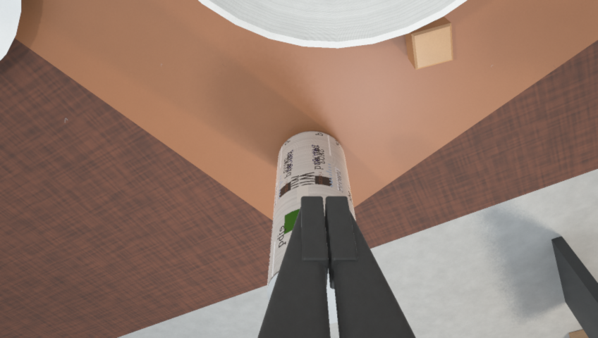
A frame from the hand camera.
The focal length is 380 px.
Comparing the block with the surface at 524,6, the fingertips are nearer to the block.
Of the surface at 51,303 and the surface at 245,89, the manipulator's fingertips sit nearer to the surface at 245,89.
